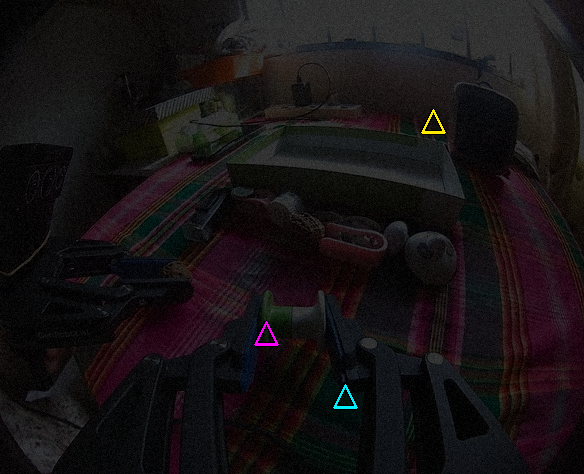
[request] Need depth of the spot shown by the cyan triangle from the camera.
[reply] 4 in
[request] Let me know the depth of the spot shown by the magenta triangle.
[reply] 4 in
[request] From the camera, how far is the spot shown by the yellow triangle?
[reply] 17 in
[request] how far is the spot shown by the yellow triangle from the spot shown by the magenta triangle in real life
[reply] 25 in
